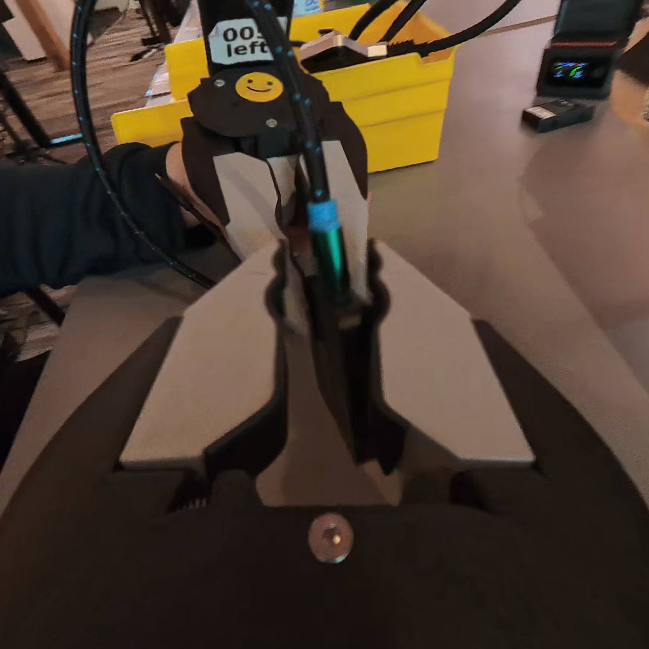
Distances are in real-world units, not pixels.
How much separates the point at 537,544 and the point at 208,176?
17.4 cm

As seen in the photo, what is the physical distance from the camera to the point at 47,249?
0.289 meters

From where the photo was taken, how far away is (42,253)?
0.953 ft

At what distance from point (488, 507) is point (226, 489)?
40mm

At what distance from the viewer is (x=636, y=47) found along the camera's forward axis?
21.2 cm

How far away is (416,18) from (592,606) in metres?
0.452

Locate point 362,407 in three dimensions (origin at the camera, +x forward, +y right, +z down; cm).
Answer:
(14.0, 1.3, 2.8)

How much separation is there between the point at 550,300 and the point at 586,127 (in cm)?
24.2

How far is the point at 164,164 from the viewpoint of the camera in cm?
26.1

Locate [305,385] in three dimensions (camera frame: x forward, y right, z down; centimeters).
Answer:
(22.6, -1.1, 3.4)

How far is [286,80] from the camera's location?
107 millimetres

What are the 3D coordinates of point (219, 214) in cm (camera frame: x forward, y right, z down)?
(16.3, -4.7, -4.9)

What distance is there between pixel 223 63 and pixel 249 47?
1.8cm

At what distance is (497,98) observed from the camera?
41.8 cm

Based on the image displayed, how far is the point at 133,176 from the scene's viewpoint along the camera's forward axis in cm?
27.1

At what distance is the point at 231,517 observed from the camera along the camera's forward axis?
0.182ft

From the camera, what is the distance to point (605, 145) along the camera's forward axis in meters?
0.325
